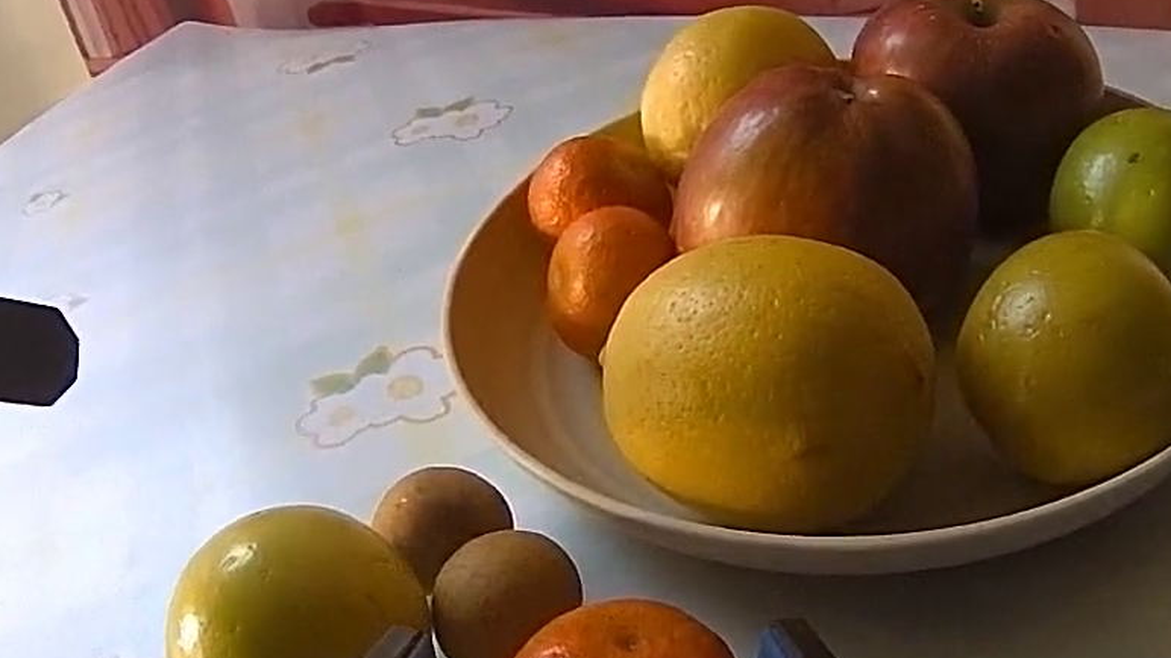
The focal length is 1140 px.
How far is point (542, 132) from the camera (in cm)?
41.4
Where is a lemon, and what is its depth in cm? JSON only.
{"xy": [763, 372], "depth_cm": 19.2}
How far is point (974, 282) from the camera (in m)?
0.271
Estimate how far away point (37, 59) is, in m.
1.012
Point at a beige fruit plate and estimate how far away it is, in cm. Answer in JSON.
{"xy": [493, 290], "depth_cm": 28.6}
